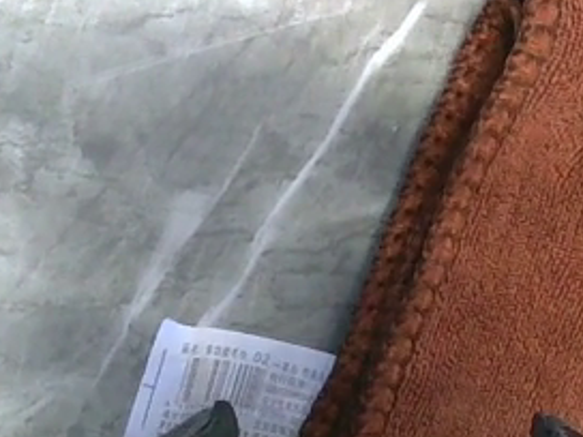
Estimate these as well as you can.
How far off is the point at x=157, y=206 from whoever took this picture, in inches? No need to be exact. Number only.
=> 6
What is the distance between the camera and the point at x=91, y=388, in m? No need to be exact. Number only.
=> 0.14
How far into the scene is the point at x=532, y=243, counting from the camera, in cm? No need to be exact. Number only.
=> 15
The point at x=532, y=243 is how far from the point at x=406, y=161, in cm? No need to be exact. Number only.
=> 3
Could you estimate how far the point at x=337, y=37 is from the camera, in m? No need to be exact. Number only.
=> 0.14
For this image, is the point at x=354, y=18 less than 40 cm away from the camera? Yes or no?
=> yes
